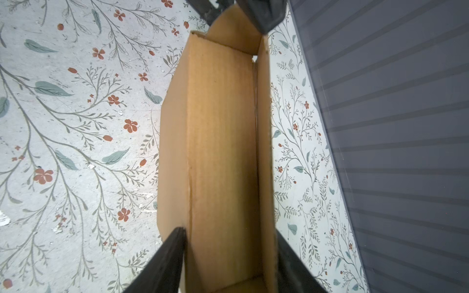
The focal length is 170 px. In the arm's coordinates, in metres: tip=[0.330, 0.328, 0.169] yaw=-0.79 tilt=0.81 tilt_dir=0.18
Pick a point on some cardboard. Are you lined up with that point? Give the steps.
Cardboard: pixel (215, 191)
Where the gripper would land if lowered straight down: (223, 236)
Error right in the picture ≈ -0.005 m
Error up in the picture ≈ 0.023 m
Picture right, in the arm's axes = (cos(yaw), sin(yaw)) = (cos(-0.79), sin(-0.79)) = (0.704, -0.710)
Picture up, in the arm's axes = (-sin(yaw), cos(yaw)) = (0.710, 0.704)
Move = error right × picture right + error up × picture up = -0.005 × (0.704, -0.710) + 0.023 × (0.710, 0.704) = (0.013, 0.020) m
Goal = tip + move = (0.330, 0.328) + (0.013, 0.020) = (0.343, 0.348) m
Distance to move = √(0.013² + 0.020²) = 0.024 m
Lined up (within 0.02 m)? 0.024 ≥ 0.02, so no
